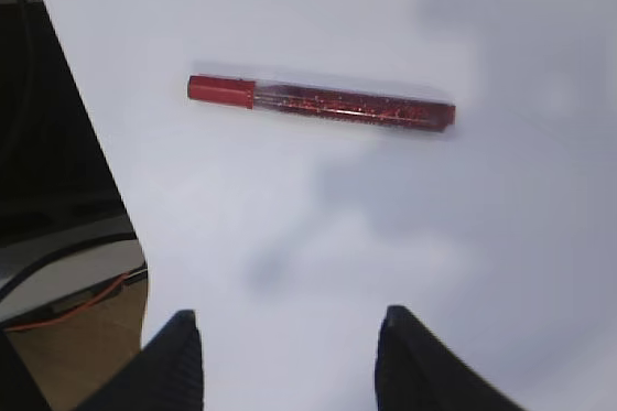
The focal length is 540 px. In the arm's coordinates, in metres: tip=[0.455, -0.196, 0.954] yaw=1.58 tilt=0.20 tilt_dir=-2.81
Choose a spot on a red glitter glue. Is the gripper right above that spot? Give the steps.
Red glitter glue: at (323, 100)
Where the gripper would land: (300, 186)
Gap right in the picture ≈ 0.010 m
Gap up in the picture ≈ 0.044 m
Picture right, in the arm's axes = (cos(yaw), sin(yaw)) = (cos(1.58), sin(1.58)) = (-0.009, 1.000)
Picture up, in the arm's axes = (-sin(yaw), cos(yaw)) = (-1.000, -0.009)
Move = gap right × picture right + gap up × picture up = 0.010 × (-0.009, 1.000) + 0.044 × (-1.000, -0.009) = (-0.044, 0.010) m
Goal = tip + move = (0.455, -0.196) + (-0.044, 0.010) = (0.411, -0.186) m
Distance to move = √((-0.044)² + 0.010²) = 0.045 m
Lined up (within 0.02 m)? 0.045 ≥ 0.02, so no
